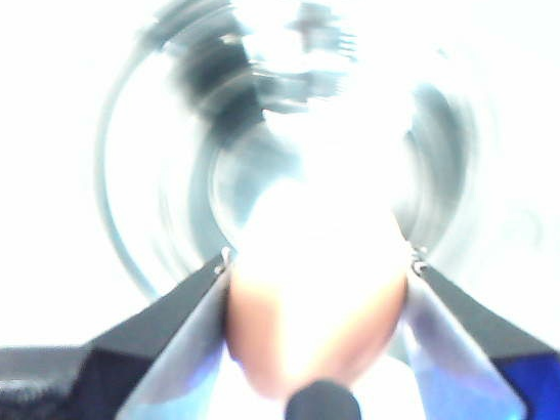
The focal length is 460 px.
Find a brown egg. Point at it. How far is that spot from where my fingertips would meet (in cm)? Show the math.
Where the fingertips would meet: pixel (315, 261), depth ≈ 13.4 cm
Brown egg: pixel (318, 291), depth ≈ 11.3 cm
Forward = object depth - fingertip depth = 11.3 - 13.4 = -2.1 cm
Right of the fingertips ≈ 0.1 cm
Down from the fingertips ≈ 0.3 cm
Total distance = √(forward² + right² + down²) = √((-2.1)² + 0.1² + 0.3²) = 2.1 cm
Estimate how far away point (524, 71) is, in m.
0.41
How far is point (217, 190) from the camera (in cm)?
34.6
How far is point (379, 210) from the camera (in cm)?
13.3
